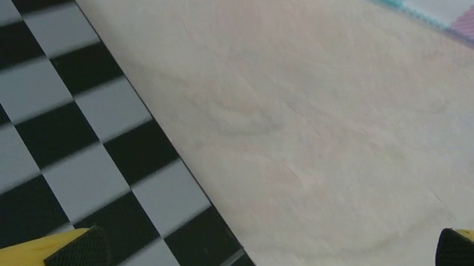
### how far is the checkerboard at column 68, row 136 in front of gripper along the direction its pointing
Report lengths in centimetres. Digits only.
13.6

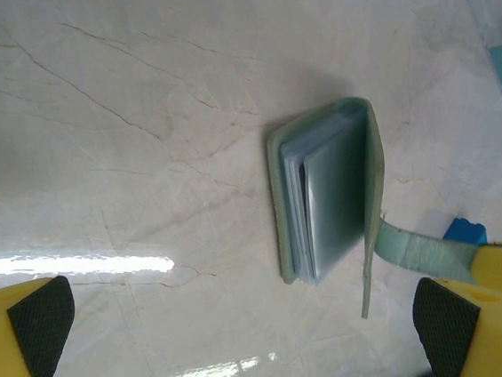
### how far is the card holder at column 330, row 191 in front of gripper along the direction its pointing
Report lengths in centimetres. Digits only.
10.1

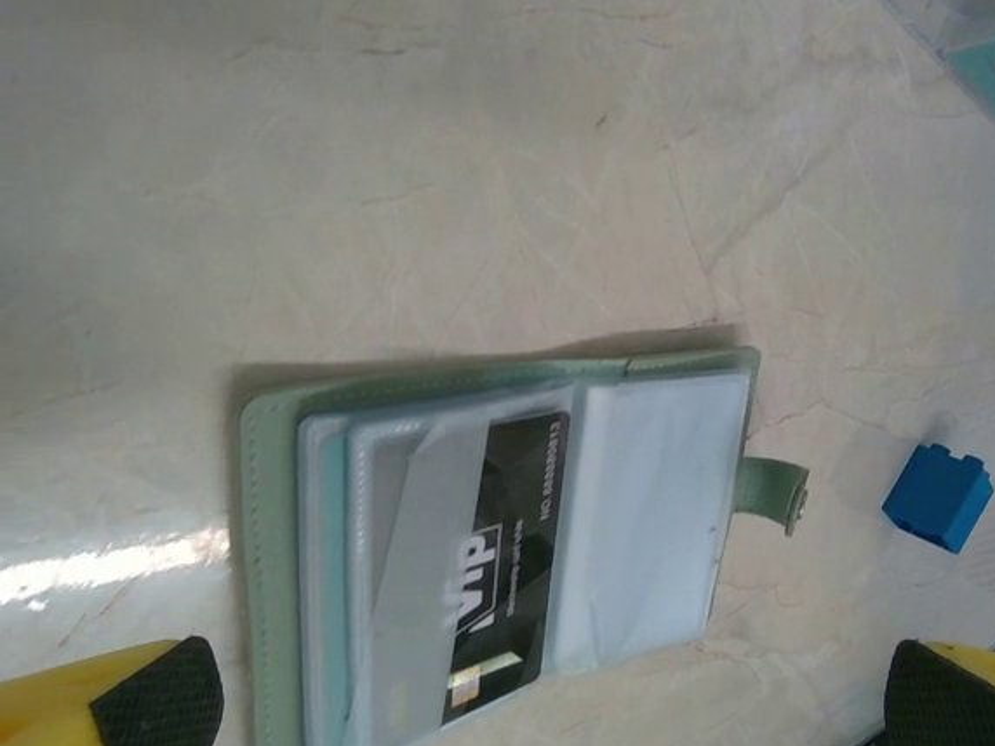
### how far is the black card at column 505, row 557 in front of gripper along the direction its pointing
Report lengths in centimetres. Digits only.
7.4

